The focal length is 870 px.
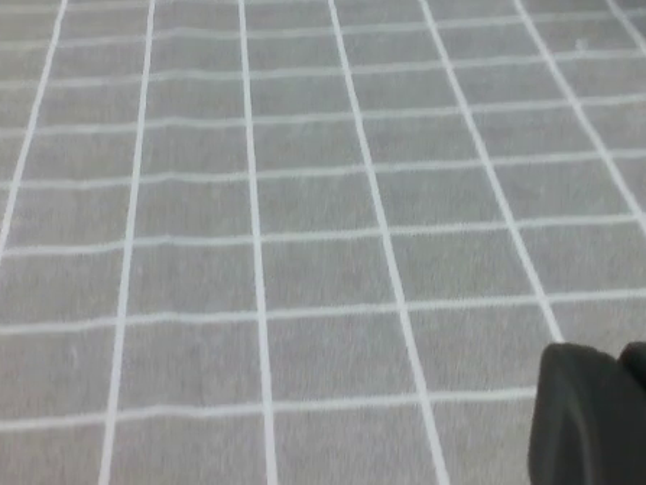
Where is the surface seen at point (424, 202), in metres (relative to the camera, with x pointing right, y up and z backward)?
(0.035, 0.014, -0.304)

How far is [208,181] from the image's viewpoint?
316 mm

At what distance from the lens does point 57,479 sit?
224 millimetres

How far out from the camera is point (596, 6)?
402 mm

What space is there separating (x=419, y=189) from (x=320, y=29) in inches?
4.84

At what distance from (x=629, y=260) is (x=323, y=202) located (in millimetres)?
100

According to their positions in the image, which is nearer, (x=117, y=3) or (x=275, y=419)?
(x=275, y=419)

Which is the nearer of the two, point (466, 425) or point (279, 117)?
point (466, 425)

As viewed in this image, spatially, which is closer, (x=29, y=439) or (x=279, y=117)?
(x=29, y=439)

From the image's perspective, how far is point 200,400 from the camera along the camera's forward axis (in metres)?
0.24

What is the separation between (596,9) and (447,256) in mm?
179

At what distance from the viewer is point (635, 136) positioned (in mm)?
329

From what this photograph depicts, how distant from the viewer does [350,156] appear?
0.33 m

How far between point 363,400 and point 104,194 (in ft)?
0.42

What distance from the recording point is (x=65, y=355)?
0.26 m

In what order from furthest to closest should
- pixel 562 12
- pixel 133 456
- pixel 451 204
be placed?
1. pixel 562 12
2. pixel 451 204
3. pixel 133 456

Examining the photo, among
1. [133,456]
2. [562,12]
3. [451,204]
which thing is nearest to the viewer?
[133,456]

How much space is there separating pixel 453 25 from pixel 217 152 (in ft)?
0.44

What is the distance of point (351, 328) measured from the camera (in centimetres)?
26.2

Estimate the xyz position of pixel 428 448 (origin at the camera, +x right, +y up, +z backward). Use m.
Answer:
(0.027, -0.054, -0.231)

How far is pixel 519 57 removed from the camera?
37.3cm

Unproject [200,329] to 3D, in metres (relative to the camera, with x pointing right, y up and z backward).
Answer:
(-0.037, -0.026, -0.262)

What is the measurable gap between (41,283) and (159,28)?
169 mm
